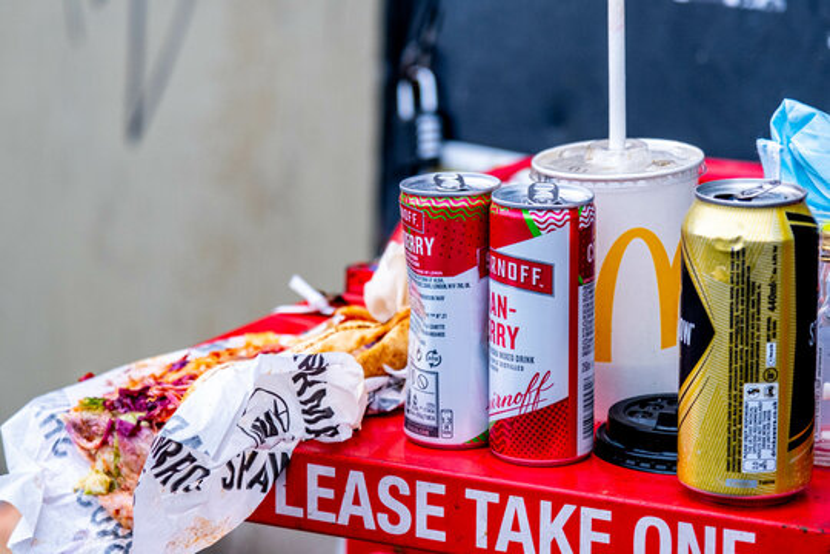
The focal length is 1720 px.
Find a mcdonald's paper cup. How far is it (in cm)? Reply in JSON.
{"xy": [634, 256], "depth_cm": 90.1}
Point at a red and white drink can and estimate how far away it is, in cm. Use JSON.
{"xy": [541, 322], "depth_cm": 85.0}
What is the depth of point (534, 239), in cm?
84.5
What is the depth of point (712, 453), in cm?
80.9
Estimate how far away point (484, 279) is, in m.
0.886
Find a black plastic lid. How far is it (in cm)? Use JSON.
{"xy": [641, 434], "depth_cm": 87.2}
